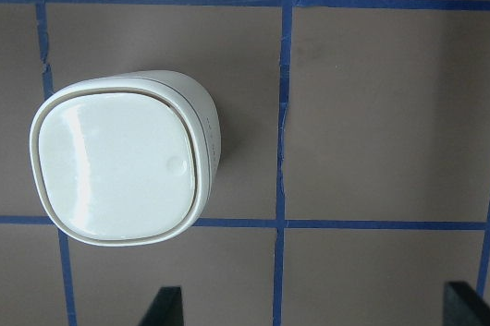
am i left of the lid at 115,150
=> No.
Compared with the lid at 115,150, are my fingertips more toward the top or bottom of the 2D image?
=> The fingertips are closer to the bottom edge than the lid at 115,150.
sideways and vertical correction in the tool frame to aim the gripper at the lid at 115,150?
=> It's 13.4 cm left and 3.5 cm up.
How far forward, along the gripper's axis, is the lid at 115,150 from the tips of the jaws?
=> Around 16.2 cm forward.
